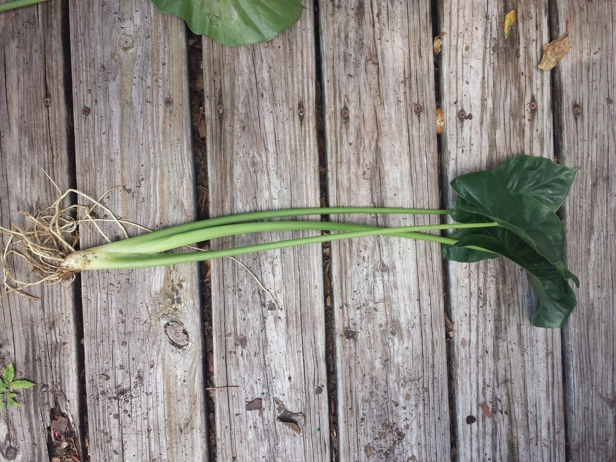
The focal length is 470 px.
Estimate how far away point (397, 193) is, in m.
0.601
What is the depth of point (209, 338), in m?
0.607
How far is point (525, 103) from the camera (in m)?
0.610
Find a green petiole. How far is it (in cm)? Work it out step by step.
Position in the image: (207, 233)
Endpoints: (63, 264), (497, 224)
Apparent size = √((497 − 63)² + (264 − 224)²) = 436 px
Actual size ≈ 52.3 cm
Depth = focal length × actual size ÷ apparent size = 470 × 52.3 ÷ 436 = 56.4 cm
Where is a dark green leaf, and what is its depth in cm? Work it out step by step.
Position in the image: (538, 273)
Endpoints: (488, 230), (568, 315)
Apparent size = √((568 − 488)² + (315 − 230)²) = 117 px
Actual size ≈ 13.8 cm
Depth = focal length × actual size ÷ apparent size = 470 × 13.8 ÷ 117 = 55.4 cm
